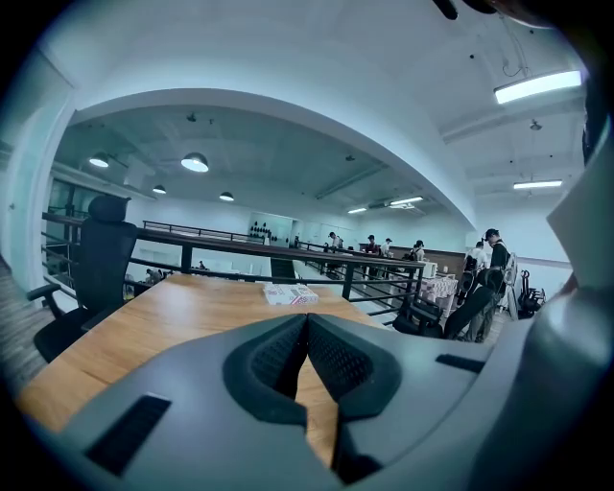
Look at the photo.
how far away is the box at pixel (291, 294) from the camera in this shot
Measure in meters. No need to be exact. Answer in a sentence.
The range from the camera to the box at pixel (291, 294) is 0.7 metres.
In terms of distance to the camera, which is greater: point (415, 159) or point (295, 151)? Answer in a sentence.
For point (415, 159) versus point (295, 151), the deeper object is point (295, 151).
Is point (418, 178) more remote from the camera than point (204, 176)? Return a boolean.
false
